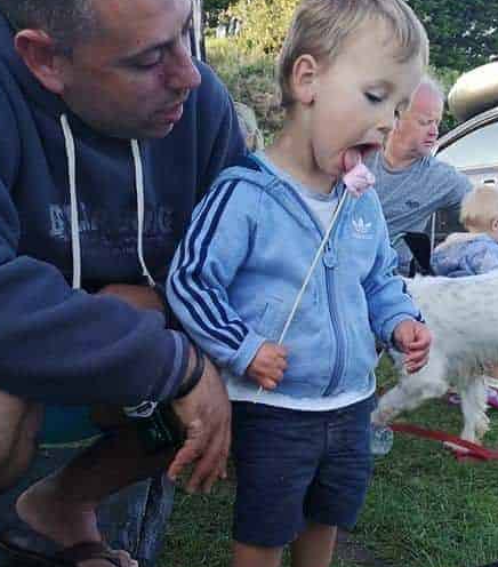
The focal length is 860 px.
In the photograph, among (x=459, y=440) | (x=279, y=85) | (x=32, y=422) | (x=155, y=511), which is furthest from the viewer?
(x=459, y=440)

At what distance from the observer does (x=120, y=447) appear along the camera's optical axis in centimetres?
231

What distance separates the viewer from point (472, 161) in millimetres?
7981

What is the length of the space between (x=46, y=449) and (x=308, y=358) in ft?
5.67

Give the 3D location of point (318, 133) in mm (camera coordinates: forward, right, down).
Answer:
(2079, 165, -357)

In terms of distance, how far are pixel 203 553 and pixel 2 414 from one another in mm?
1149

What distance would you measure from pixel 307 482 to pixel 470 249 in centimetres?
321

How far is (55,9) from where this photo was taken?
178 centimetres

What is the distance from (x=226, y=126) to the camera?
2371 mm

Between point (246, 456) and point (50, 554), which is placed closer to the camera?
point (246, 456)

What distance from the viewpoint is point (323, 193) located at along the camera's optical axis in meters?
2.14

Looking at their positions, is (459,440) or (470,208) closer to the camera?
(459,440)

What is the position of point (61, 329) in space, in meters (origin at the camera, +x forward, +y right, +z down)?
(1.66, -0.36, 0.09)

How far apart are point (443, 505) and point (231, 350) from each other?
1.77m

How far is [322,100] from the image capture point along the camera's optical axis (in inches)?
81.4

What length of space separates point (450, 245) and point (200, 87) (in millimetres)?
3191

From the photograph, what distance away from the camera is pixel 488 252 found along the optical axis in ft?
16.0

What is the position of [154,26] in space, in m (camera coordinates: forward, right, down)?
(1.79, -0.19, -0.52)

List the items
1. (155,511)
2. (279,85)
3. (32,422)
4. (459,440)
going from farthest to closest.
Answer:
(459,440), (155,511), (279,85), (32,422)

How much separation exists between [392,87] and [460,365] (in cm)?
250

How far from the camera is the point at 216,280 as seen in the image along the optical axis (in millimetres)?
1951

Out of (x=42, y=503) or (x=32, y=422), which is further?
(x=42, y=503)

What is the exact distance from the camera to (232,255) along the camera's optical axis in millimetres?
1971
